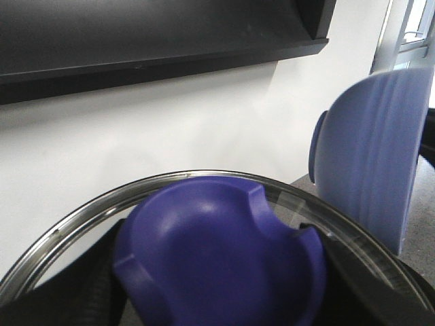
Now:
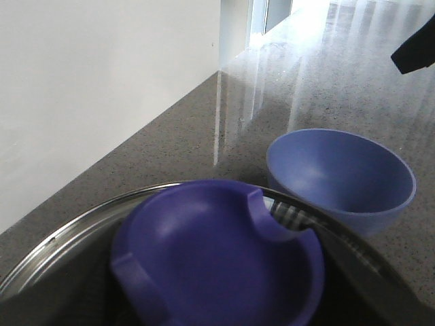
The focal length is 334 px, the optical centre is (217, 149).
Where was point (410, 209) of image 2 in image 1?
out of view
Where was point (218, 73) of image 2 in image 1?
hidden
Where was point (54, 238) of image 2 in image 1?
moved
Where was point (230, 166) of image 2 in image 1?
hidden
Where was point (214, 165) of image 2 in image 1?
hidden
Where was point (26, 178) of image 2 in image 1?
hidden
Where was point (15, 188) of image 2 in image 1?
hidden
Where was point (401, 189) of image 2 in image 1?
out of view
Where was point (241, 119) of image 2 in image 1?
hidden
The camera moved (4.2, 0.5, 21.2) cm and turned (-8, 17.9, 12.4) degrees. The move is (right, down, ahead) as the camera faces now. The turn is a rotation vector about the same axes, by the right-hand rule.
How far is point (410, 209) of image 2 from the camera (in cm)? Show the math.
Match in image 1: out of view, so can't triangulate
Depth ≈ 38.7 cm
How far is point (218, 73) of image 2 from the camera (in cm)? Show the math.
Match in image 1: hidden, so can't triangulate
Depth ≈ 71.9 cm
